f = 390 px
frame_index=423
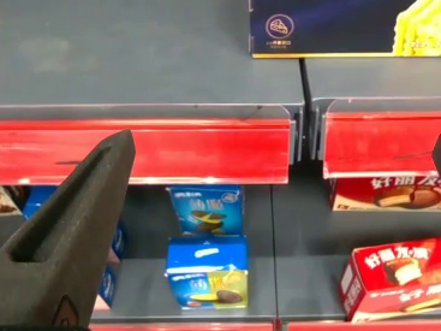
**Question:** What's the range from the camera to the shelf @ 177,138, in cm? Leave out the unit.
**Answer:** 22.8

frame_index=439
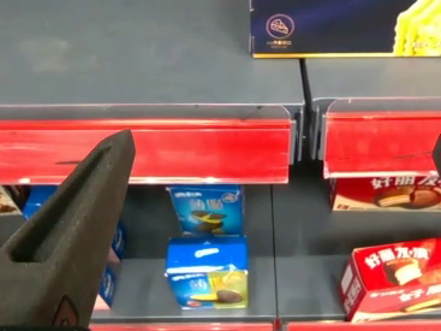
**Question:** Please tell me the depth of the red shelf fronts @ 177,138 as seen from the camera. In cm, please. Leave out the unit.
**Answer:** 22.8

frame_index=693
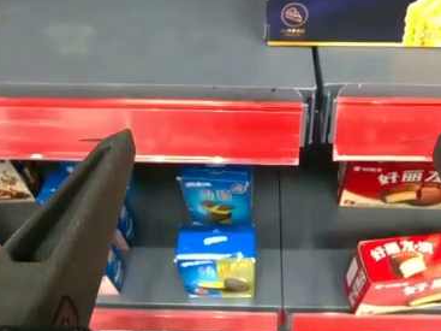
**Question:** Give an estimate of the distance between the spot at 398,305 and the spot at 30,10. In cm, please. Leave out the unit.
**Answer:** 53.6

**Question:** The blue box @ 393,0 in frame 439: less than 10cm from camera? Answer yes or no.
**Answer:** No

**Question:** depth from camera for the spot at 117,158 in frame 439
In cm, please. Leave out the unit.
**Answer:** 11.2

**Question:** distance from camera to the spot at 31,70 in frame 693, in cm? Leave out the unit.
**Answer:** 25.8

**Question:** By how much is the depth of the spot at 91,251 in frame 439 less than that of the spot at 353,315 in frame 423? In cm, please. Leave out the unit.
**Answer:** 41.8

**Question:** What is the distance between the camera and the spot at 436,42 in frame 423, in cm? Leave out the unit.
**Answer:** 22.6

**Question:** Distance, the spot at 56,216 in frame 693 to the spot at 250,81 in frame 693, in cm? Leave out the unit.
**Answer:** 16.5

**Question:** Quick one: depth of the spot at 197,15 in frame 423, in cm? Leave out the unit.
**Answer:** 28.6

